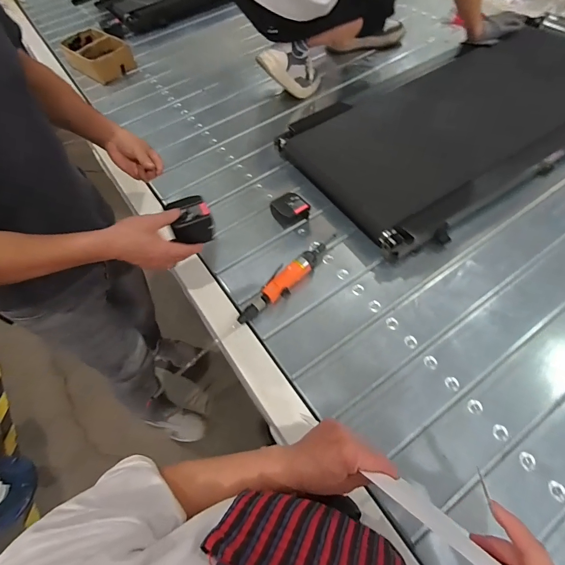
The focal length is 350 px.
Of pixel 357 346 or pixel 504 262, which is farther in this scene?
pixel 504 262

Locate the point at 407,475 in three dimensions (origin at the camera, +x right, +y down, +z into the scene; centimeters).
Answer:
(19.9, 30.7, 56.3)

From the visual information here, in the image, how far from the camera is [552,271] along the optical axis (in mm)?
764

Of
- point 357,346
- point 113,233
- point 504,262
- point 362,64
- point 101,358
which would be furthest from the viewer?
point 362,64

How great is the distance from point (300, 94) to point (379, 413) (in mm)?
1014

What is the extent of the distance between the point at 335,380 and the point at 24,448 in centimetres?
138.2

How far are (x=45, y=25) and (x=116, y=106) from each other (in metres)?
1.11

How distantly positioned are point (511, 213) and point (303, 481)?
0.81 metres

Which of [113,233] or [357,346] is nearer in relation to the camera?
[113,233]

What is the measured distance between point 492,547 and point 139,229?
575 mm

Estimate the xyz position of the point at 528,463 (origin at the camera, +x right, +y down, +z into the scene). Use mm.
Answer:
(387, 285, 557)

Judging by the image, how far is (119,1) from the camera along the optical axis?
174.1 cm

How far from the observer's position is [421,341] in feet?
2.23

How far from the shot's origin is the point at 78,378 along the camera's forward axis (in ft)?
4.73

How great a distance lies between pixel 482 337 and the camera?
0.69 m

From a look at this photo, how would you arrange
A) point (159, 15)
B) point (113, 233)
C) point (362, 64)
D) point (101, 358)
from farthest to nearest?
1. point (159, 15)
2. point (362, 64)
3. point (101, 358)
4. point (113, 233)

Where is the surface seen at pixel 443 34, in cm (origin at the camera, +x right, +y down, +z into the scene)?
(64.1, -98.6, 140.7)

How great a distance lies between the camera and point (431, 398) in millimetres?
625

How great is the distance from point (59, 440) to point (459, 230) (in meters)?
1.57

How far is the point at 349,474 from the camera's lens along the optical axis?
1.192 ft

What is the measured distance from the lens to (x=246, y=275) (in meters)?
0.80

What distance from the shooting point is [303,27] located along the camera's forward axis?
0.98 m

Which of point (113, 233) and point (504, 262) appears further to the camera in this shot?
point (504, 262)
